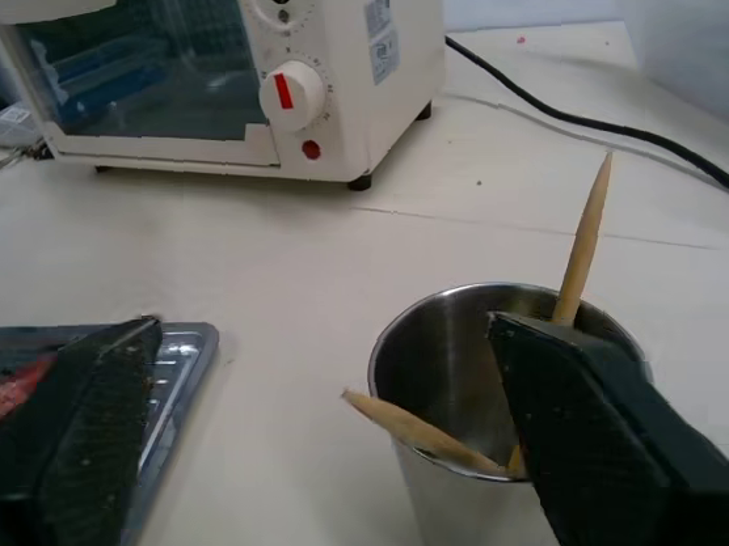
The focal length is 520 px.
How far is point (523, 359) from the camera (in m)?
0.089
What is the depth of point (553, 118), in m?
0.423
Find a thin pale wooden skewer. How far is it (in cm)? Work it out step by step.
Location: (401, 423)
Opposite edges: (344, 393), (486, 472)
Size in the image = √((486 - 344)² + (472 - 393)²) = 162 px
Real size ≈ 3.9 cm
Distance from the camera = focal length × real size / size in the image = 520 × 3.9 / 162 = 12.5 cm
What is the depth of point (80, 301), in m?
0.375
